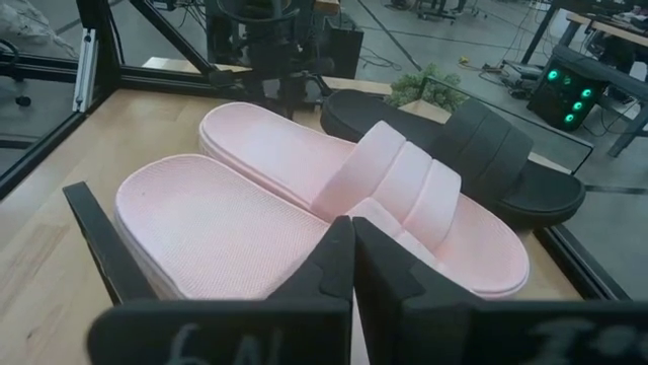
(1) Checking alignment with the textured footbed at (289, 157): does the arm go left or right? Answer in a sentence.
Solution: With the gripper as reference, the textured footbed at (289, 157) sits to the left.
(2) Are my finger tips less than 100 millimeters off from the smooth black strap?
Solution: no
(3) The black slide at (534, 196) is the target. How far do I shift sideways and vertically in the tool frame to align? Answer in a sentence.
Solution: To center the black slide at (534, 196) on the tool axis, the gripper moves 150 millimeters right and 42 millimeters down.
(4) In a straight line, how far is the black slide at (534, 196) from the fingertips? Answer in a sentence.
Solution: The gap between the jaw tips and the black slide at (534, 196) is about 204 millimeters.
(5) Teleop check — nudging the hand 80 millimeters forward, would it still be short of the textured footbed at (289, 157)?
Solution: yes
